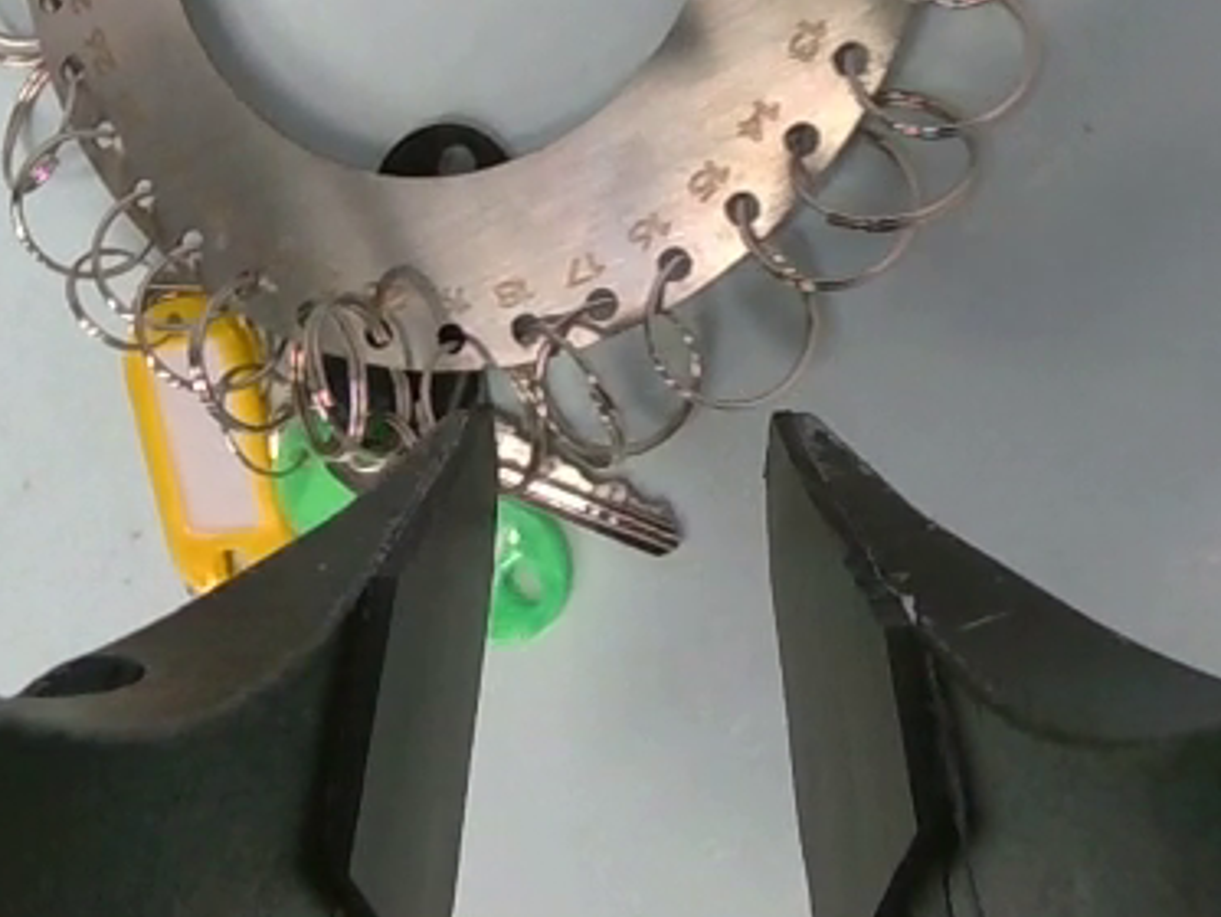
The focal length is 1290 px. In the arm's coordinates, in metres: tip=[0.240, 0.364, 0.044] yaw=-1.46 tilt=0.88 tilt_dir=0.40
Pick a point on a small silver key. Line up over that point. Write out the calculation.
Small silver key: at (607, 505)
Going straight down, the gripper lands at: (711, 400)
Gap right in the image: about -0.015 m
Gap up in the image: about -0.016 m
Image right, in the arm's axes = (cos(yaw), sin(yaw)) = (cos(-1.46), sin(-1.46)) = (0.111, -0.994)
Image up, in the arm's axes = (-sin(yaw), cos(yaw)) = (0.994, 0.111)
Move = gap right * image right + gap up * image up = -0.015 * (0.111, -0.994) + (-0.016) * (0.994, 0.111) = (-0.018, 0.013) m
New position = tip + move = (0.240, 0.364) + (-0.018, 0.013) = (0.222, 0.377) m
Length of the move = sqrt((-0.018)^2 + 0.013^2) = 0.022 m
Lined up to begin with (within 0.02 m)? 0.022 >= 0.02, so no
